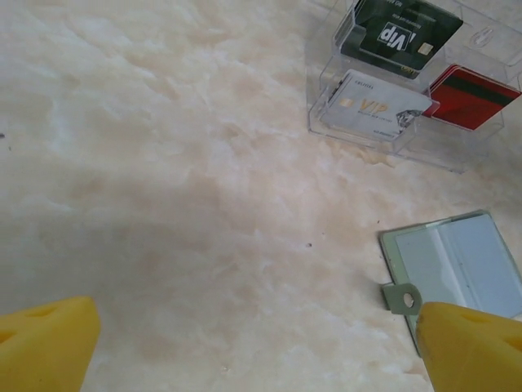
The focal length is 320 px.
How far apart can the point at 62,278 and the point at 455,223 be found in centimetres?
33.4

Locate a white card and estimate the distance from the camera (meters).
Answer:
(371, 101), 0.272 meters

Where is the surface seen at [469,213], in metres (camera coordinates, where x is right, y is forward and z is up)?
(0.225, 0.334, -0.015)

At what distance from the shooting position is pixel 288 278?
0.237 metres

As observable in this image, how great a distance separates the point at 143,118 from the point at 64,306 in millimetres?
182

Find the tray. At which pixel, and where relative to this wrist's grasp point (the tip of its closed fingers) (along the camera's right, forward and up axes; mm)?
(317, 114), offset (55, 191, 109)

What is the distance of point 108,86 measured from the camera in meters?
0.236

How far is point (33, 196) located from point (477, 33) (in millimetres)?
366

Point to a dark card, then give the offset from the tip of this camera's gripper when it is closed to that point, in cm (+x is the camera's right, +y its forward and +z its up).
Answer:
[400, 28], offset (11.5, 16.1, 17.1)

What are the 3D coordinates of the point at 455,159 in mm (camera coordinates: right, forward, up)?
(223, 356, 44)

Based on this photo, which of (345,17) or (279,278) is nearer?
(279,278)

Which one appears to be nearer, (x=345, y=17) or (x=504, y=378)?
(x=504, y=378)

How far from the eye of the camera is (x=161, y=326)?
0.195 meters

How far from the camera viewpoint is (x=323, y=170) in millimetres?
284

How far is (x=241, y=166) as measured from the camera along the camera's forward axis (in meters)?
0.254

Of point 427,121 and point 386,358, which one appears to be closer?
point 386,358

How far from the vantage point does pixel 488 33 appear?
27.3cm

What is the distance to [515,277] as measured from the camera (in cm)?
31.3

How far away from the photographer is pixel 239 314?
0.704ft

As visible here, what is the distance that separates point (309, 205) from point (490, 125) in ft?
1.016
